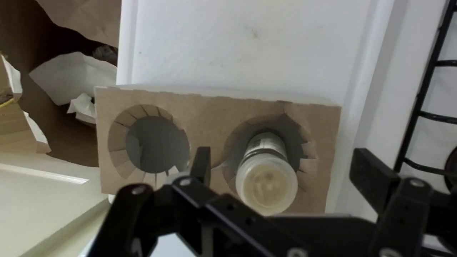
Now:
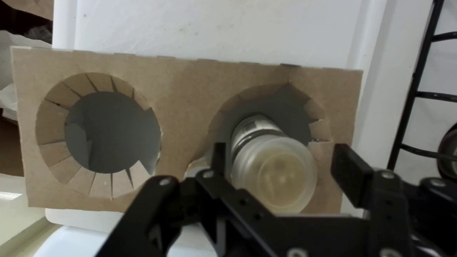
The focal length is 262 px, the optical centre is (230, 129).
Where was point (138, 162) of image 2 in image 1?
[174, 166]
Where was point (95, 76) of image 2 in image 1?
[147, 106]
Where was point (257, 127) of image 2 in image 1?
[260, 145]
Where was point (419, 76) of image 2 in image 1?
[423, 97]
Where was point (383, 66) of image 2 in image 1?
[388, 88]
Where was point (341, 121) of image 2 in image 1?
[325, 144]
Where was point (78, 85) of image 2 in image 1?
[135, 112]
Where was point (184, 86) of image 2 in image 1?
[206, 115]
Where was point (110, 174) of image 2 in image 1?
[155, 174]
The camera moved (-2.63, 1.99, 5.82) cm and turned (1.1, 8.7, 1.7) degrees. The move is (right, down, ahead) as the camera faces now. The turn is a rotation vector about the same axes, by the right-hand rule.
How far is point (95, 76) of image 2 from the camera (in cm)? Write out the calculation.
Match in image 1: (147, 106)
Lens distortion: small
Corrected for the turn = (147, 106) rotated by (-1.1, -8.7, -1.7) degrees = (100, 113)
Shift in y = 113 - 76 = 37 px
Pixels from centre = 113 - 129 = -16 px
Depth = (focal length · move down - pixels from centre · move ahead) / shift = (262 · 1.99 - (-16) · 5.82) / 37 = (521.38 - (-93.12)) / 37 = 614.5 / 37 = 16.6 cm
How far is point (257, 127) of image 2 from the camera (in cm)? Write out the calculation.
Match in image 1: (260, 145)
Lens distortion: small
Corrected for the turn = (260, 145) rotated by (-1.1, -8.7, -1.7) degrees = (221, 150)
Shift in x = 221 - 257 = -36 px
Pixels from centre = 221 - 230 = -9 px
Depth = (focal length · move right - pixels from centre · move ahead) / shift = (262 · (-2.63) - (-9) · 5.82) / (-36) = (-689.06 - (-52.38)) / (-36) = -636.68 / (-36) = 17.7 cm
